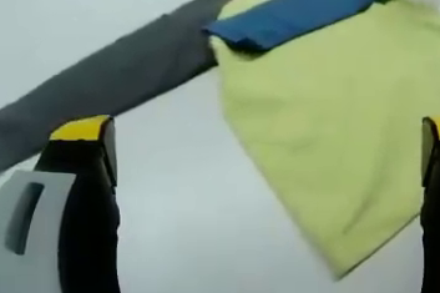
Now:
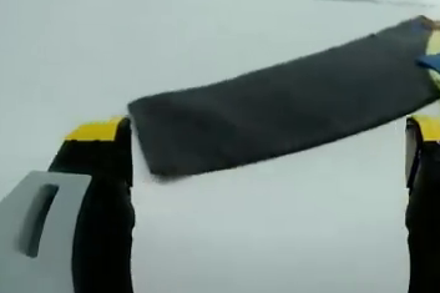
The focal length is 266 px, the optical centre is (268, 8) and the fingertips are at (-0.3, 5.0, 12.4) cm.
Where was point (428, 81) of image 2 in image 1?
[205, 48]
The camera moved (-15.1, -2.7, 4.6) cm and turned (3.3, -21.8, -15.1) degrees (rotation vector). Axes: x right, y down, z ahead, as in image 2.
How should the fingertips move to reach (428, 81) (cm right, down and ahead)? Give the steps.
Match in image 1: (205, 48)
Lens distortion: too large to triangulate
Estimated depth ≈ 26.1 cm
Right of the camera ≈ 18.7 cm
Down from the camera ≈ 8.5 cm
From the fingertips = (right, down, depth) − fingertips = (18.7, 8.5, 26.1) − (-0.3, 5.0, 12.4) = (19.0, 3.5, 13.7) cm
Would closing now pinch that exact spot? no
